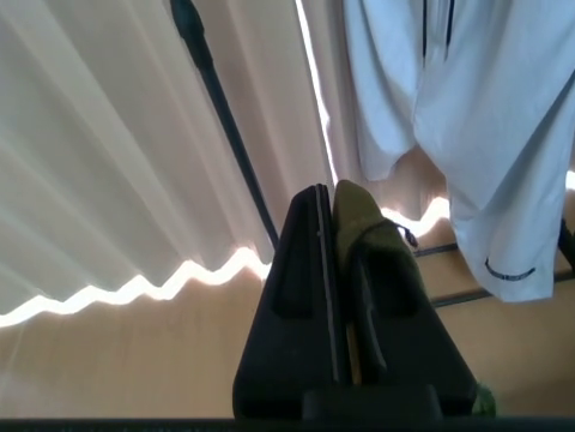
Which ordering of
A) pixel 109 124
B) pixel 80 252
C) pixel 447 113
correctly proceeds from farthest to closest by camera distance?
1. pixel 80 252
2. pixel 109 124
3. pixel 447 113

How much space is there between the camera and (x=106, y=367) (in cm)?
106.9

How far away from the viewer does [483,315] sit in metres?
0.934

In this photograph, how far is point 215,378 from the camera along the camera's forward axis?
38.49 inches

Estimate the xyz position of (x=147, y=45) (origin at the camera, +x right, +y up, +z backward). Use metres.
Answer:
(-0.217, 0.268, -0.617)

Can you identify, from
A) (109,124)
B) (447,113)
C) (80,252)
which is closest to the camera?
(447,113)

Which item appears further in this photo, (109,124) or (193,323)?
(193,323)

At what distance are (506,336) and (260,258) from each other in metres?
0.657

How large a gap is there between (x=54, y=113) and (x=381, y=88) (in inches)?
23.05

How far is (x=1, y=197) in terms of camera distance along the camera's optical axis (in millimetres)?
850

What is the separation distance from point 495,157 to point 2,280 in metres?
1.225

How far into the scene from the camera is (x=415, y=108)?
589 millimetres

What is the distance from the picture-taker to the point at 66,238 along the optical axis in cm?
96.9

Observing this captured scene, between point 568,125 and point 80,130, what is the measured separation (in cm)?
76.2

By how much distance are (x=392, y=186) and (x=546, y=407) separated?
23.63 inches

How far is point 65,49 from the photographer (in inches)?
24.17

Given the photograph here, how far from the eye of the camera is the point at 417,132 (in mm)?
602

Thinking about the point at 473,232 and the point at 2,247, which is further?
the point at 2,247

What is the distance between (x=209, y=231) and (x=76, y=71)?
1.552 feet

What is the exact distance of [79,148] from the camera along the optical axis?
2.510 ft

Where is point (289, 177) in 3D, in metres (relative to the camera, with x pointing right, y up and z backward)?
(0.007, 0.087, -0.864)

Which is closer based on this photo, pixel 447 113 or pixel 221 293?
pixel 447 113

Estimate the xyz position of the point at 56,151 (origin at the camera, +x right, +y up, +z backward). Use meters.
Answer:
(-0.445, 0.125, -0.770)
